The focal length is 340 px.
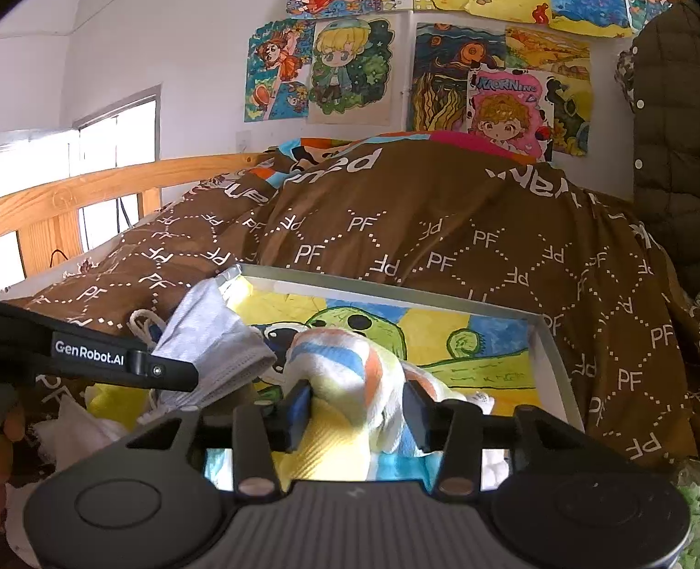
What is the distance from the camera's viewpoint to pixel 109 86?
120.3 centimetres

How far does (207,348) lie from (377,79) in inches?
36.55

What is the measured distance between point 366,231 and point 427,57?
70.9 centimetres

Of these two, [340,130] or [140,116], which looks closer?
[340,130]

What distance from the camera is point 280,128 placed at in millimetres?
1008

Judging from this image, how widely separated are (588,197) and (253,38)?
3.667 feet

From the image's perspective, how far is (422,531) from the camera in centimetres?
4.0

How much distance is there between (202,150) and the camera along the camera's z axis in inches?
44.60

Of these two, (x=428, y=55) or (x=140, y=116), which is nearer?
(x=428, y=55)

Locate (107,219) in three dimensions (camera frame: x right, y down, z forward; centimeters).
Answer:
(-127.3, -36.3, 144.8)

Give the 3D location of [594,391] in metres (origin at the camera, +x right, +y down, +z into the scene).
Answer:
(0.222, 0.093, 0.240)

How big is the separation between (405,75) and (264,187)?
0.53m

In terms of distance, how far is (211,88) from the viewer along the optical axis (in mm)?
1037

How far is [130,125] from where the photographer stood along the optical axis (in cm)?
125.7

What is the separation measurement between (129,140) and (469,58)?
149.0 centimetres

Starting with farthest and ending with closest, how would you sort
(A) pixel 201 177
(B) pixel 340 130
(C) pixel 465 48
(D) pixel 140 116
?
(D) pixel 140 116, (B) pixel 340 130, (C) pixel 465 48, (A) pixel 201 177

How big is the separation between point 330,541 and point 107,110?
6.506 feet

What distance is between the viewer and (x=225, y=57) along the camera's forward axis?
978 mm

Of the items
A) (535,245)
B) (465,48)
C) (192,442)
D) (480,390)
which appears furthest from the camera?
(465,48)

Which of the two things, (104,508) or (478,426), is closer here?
(104,508)

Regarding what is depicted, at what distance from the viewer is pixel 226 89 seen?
1020 mm

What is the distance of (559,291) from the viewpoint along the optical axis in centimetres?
35.4

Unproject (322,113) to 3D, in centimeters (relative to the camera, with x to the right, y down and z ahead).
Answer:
(-8.6, -52.1, 94.8)
